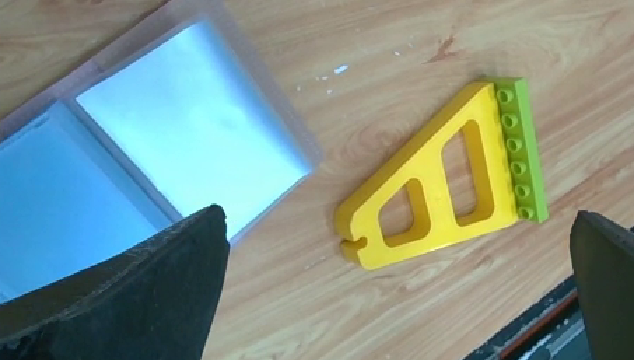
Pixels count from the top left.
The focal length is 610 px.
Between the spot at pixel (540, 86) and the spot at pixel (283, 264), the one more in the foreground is the spot at pixel (283, 264).
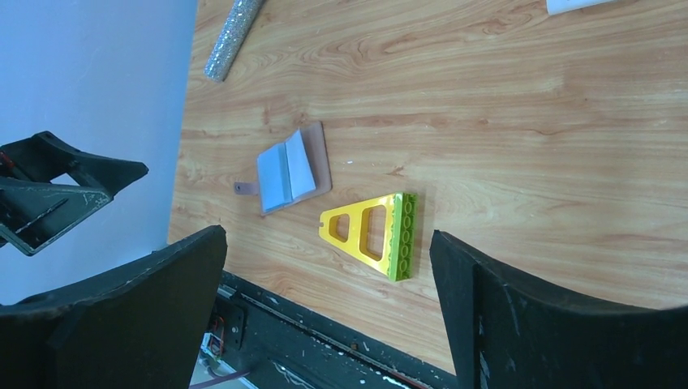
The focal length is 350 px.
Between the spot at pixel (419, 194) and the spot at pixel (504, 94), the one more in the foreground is the spot at pixel (504, 94).
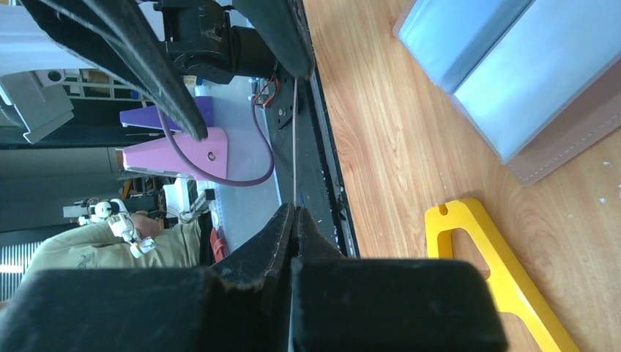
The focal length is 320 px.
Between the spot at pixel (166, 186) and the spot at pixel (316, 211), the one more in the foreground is the spot at pixel (316, 211).
